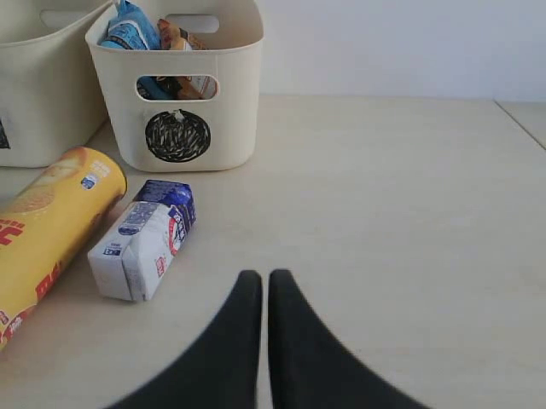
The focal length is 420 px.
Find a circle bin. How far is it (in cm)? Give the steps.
Location: (220, 121)
Endpoints: (101, 86), (258, 86)
Apparent size = 258 − 101 = 157 px
Physical size ≈ 15.8 cm
Depth = focal length × physical size / apparent size = 420 × 15.8 / 157 = 42.3 cm
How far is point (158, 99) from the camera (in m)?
0.467
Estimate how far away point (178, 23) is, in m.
0.601
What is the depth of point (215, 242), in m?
0.389
